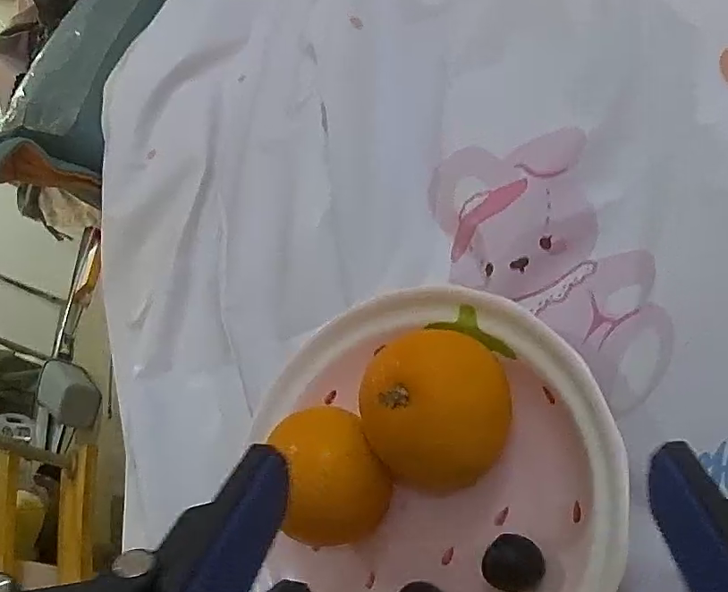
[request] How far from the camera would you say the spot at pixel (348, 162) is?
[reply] about 30.9cm
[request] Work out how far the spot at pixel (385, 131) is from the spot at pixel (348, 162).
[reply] about 3.1cm
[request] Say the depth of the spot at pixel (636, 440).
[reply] about 17.3cm
